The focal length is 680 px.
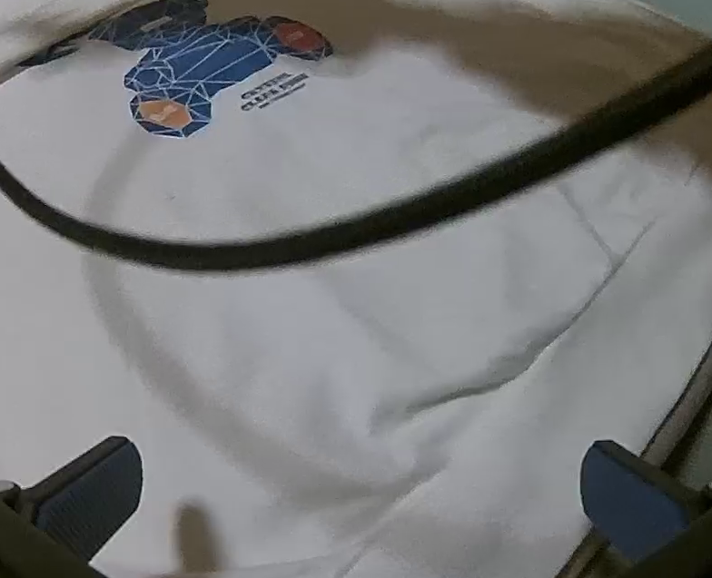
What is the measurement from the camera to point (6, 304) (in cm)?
21.5

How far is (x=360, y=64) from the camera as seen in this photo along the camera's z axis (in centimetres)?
30.0

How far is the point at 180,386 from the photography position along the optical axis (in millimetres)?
196

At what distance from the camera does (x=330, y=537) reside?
0.17m

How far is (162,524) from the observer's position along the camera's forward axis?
16.9cm

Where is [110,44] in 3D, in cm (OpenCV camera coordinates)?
(-12.8, -12.7, 32.0)

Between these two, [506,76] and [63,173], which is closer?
[63,173]

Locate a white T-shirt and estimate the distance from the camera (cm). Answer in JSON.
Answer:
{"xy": [271, 181], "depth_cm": 25.1}

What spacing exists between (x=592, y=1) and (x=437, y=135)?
0.17m

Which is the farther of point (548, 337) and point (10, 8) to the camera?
point (10, 8)

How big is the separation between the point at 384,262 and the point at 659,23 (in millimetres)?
245

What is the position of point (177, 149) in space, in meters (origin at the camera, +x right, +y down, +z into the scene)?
(-0.072, -0.057, 0.264)

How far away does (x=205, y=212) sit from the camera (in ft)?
0.79

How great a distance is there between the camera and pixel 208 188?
24.9 cm

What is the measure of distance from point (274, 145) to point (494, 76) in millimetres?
109

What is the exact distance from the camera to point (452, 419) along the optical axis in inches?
7.47

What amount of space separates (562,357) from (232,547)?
0.367 feet

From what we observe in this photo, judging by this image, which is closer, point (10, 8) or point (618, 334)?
point (618, 334)
